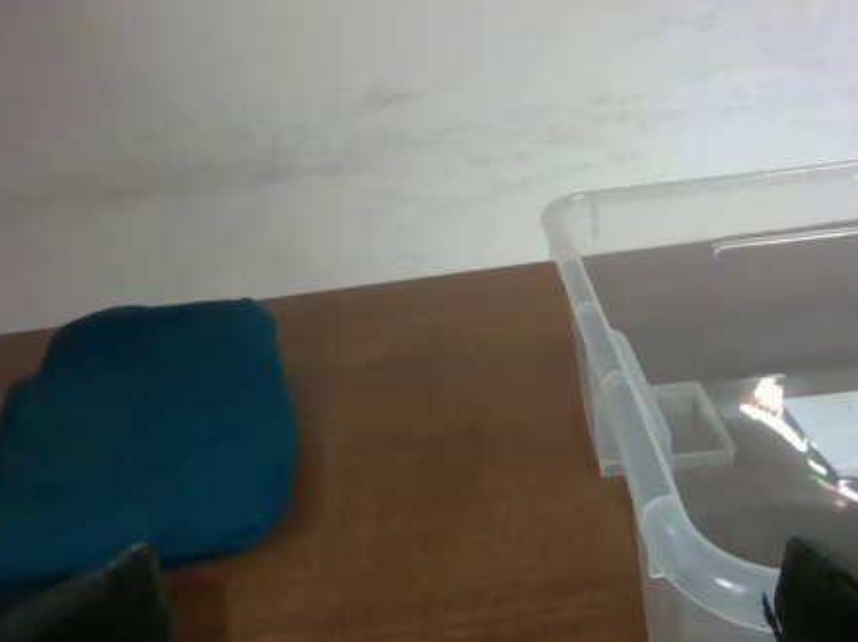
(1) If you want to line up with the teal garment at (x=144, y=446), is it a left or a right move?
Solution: Left
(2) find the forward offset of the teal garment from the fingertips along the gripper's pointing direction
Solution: About 0.230 m
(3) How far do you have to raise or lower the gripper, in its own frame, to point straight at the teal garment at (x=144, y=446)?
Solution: 0.136 m down
